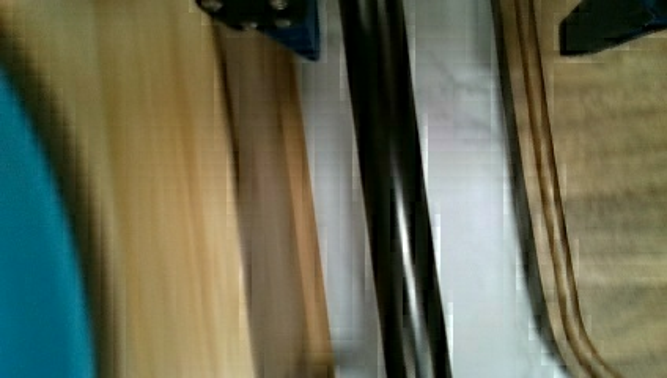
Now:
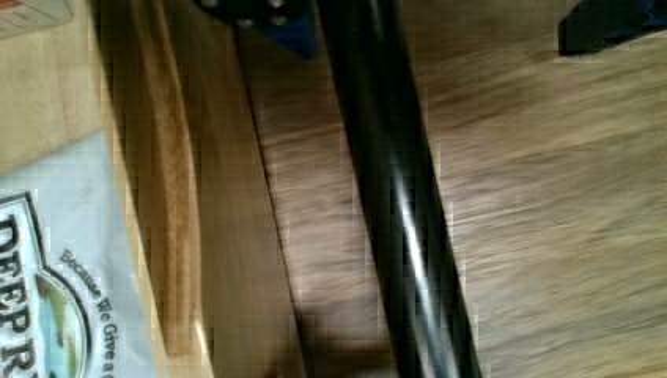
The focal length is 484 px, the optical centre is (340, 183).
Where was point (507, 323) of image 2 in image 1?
out of view
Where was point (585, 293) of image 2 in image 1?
out of view
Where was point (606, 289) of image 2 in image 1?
out of view
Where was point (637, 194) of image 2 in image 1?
out of view
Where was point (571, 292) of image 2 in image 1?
out of view
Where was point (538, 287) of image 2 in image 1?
out of view
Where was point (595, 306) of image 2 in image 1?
out of view
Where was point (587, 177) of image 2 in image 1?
out of view
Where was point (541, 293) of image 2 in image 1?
out of view
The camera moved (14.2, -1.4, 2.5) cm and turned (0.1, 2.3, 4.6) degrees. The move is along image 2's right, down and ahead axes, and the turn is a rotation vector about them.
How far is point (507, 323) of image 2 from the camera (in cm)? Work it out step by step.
Match in image 1: out of view, so can't triangulate
Estimated depth ≈ 19.2 cm
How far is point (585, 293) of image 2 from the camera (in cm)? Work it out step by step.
Match in image 1: out of view, so can't triangulate
Estimated depth ≈ 18.9 cm
